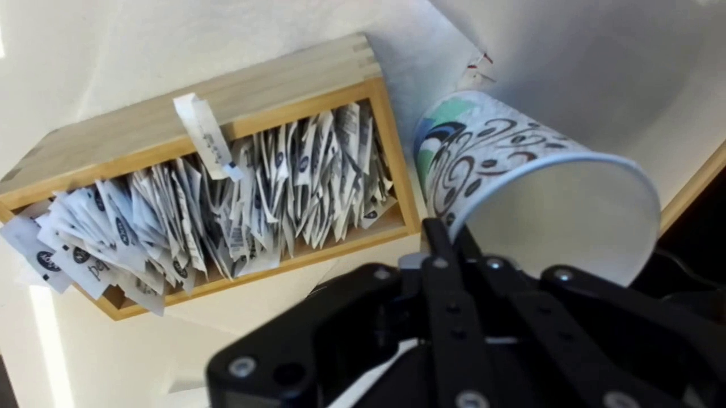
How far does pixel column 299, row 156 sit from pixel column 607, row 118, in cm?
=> 20.3 centimetres
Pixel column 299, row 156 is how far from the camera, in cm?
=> 18.3 centimetres
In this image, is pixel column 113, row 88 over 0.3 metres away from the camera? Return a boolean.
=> false
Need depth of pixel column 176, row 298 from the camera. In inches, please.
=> 8.8 inches
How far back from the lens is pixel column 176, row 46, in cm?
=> 20.4 centimetres
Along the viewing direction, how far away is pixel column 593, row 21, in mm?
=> 225 millimetres
